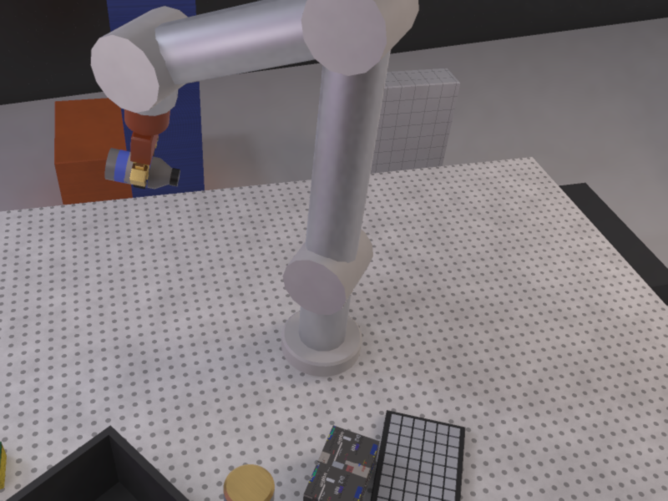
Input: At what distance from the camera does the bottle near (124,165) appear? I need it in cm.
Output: 113 centimetres
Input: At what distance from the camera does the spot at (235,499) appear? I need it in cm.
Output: 87 centimetres
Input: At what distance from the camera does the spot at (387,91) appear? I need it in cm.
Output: 232 centimetres
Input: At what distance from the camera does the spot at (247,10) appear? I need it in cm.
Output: 87 centimetres
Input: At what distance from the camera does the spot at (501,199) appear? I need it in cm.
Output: 164 centimetres
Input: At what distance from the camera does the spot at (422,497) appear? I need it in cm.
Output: 101 centimetres
